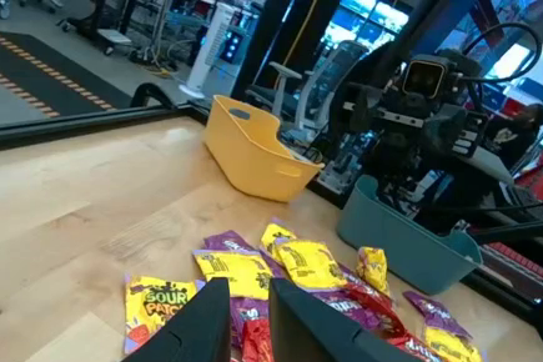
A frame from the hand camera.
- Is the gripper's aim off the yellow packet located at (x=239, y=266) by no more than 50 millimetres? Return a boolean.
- False
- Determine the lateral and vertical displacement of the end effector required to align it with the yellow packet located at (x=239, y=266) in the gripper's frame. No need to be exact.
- 15 millimetres right, 118 millimetres down.
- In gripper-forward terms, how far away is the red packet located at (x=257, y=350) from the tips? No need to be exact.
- 168 millimetres.
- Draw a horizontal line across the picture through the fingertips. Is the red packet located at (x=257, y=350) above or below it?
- Below.
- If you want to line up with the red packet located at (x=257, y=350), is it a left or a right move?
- Right.
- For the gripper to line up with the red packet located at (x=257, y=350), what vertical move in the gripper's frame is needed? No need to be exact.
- 141 millimetres down.
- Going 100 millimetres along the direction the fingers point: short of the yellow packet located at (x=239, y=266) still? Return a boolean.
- True
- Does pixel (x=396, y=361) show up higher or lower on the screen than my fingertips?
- Lower.
